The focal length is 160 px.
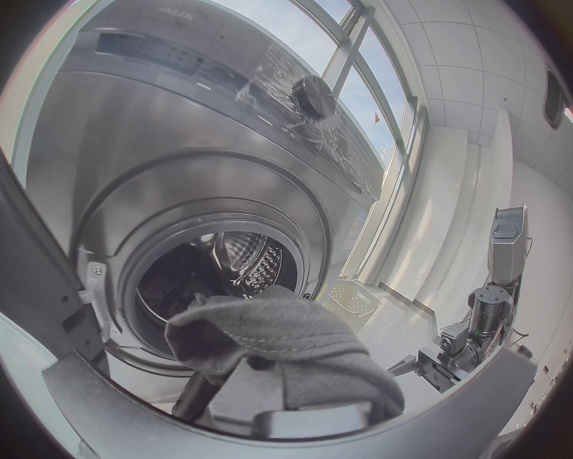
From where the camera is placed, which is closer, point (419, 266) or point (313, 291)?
point (313, 291)

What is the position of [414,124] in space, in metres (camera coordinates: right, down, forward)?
(1.850, -1.506, 1.560)

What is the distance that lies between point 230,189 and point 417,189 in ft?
8.779

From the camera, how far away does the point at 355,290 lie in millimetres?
890

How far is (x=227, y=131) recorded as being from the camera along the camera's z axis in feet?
0.415

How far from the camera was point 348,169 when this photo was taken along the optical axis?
0.238 metres

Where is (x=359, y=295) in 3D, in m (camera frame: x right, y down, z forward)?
(0.456, 0.412, 0.863)

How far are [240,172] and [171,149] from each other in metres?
0.073

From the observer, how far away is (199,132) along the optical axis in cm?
11.4

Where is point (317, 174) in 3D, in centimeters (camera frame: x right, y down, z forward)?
(4.4, -7.8, 21.0)

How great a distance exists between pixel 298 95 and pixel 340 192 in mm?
163

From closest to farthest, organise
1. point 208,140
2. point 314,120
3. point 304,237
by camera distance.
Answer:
point 208,140 < point 314,120 < point 304,237

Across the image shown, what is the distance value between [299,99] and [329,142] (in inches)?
2.76

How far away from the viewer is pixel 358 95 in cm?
96.5

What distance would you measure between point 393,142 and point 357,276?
6.251 ft

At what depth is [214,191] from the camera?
0.501 feet

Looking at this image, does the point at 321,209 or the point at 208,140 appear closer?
the point at 208,140

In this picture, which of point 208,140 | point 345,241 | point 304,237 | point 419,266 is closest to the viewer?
point 208,140

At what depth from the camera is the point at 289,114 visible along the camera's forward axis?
0.145 meters

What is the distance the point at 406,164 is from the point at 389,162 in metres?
0.302

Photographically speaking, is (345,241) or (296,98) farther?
(345,241)

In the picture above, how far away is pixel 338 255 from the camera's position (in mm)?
346

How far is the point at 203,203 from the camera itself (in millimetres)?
151
